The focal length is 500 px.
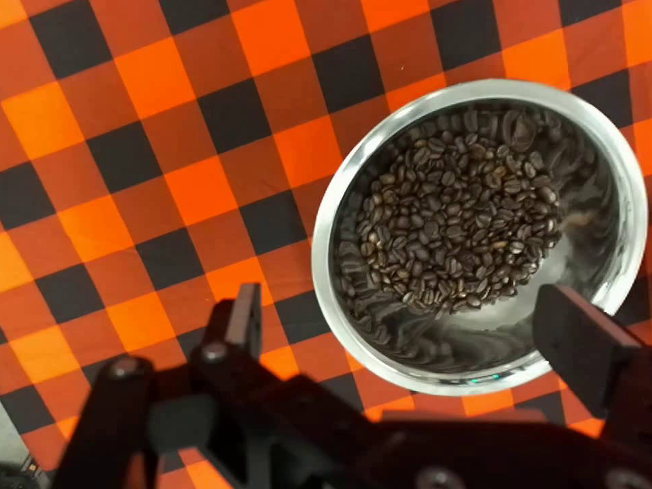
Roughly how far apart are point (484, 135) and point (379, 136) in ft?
0.329

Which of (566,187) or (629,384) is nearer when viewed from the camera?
(629,384)

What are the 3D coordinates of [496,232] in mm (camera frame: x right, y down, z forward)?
(118, -8, 351)

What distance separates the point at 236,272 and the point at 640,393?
0.298 metres

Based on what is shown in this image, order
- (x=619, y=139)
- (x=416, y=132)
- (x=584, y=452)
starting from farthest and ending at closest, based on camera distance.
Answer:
1. (x=416, y=132)
2. (x=619, y=139)
3. (x=584, y=452)

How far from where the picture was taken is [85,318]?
371mm

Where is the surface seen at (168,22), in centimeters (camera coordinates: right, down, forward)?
(-9.9, -14.0, 30.9)

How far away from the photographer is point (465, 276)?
1.175 feet

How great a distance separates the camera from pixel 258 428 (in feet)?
0.307

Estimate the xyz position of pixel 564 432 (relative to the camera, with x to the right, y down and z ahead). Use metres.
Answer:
(0.045, 0.035, 0.096)

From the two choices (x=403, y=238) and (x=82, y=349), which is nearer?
(x=403, y=238)

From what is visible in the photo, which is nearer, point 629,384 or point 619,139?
point 629,384

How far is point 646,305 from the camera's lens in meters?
0.404

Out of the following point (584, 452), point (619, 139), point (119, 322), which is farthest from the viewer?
point (119, 322)

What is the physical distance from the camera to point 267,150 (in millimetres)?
339

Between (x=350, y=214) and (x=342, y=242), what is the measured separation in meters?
0.020

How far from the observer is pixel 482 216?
1.128 ft

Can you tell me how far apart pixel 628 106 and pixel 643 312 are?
6.41 inches

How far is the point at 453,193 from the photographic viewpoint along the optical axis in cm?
34.0

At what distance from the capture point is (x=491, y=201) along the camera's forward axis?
34.5 centimetres

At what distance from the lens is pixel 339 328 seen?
0.309 metres

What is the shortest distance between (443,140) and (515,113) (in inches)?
1.86

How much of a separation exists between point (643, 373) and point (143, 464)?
10.4 cm
